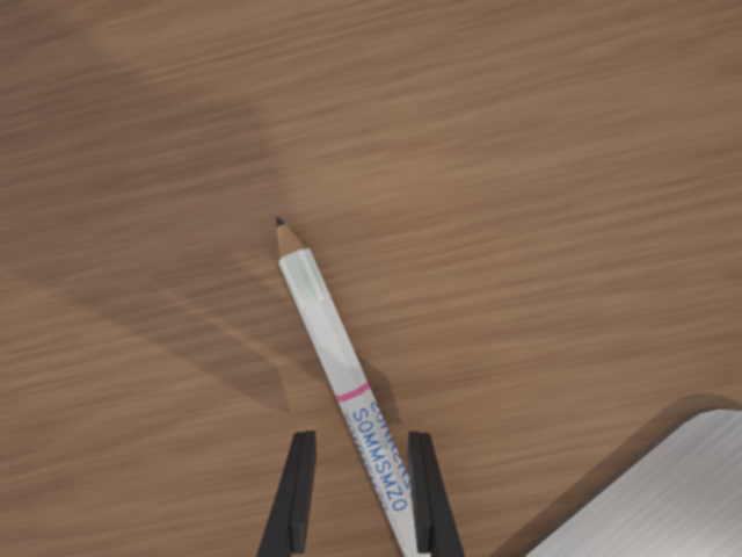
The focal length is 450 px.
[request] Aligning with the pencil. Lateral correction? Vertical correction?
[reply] Left: 0.003 m; up: 0.010 m.
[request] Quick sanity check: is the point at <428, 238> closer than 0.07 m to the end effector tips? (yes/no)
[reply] Yes.
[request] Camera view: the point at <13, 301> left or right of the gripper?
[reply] Left.
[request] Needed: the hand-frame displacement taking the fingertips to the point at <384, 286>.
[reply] Right: 0.005 m; up: 0.027 m; forward: 0.021 m.
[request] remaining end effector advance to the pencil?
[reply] 0.006 m.
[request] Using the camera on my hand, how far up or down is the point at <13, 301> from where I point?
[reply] Up: 0.020 m.
